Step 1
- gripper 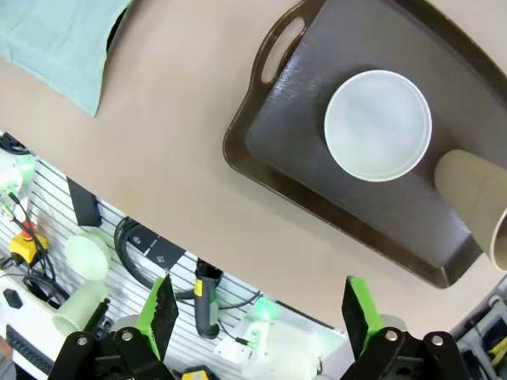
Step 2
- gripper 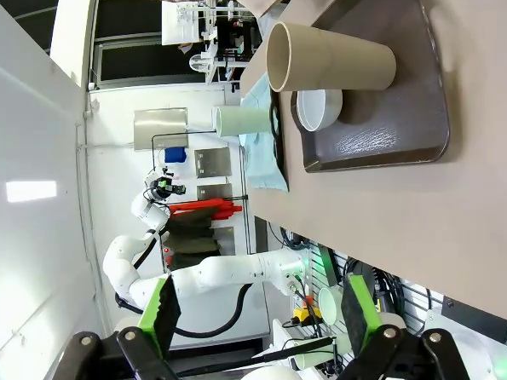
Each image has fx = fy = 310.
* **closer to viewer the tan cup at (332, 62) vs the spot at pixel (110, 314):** The tan cup at (332, 62)
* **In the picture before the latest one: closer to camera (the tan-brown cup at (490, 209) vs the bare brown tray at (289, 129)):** The tan-brown cup
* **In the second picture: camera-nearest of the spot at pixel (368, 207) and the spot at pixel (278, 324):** The spot at pixel (368, 207)
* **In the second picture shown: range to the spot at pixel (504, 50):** 8 inches
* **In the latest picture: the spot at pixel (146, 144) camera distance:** 162 inches
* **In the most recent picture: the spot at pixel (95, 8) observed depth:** 137 inches
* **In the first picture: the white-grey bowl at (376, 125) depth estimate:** 13 inches
